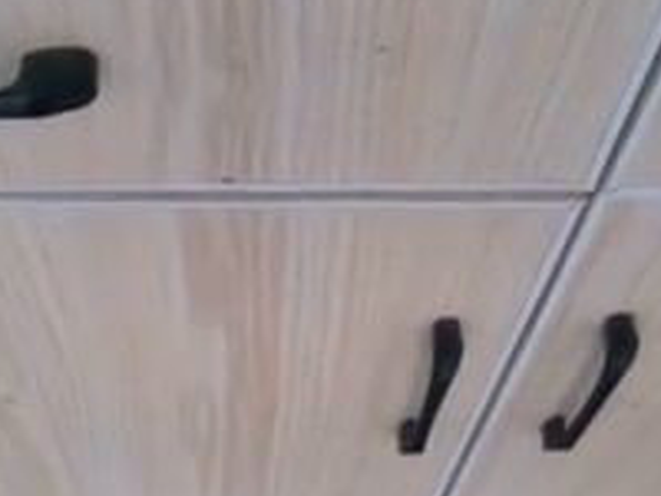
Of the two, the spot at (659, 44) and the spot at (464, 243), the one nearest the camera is the spot at (659, 44).
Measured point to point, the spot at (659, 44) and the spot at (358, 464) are 12.5 inches apart.
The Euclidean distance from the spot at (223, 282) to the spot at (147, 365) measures 3.0 inches.
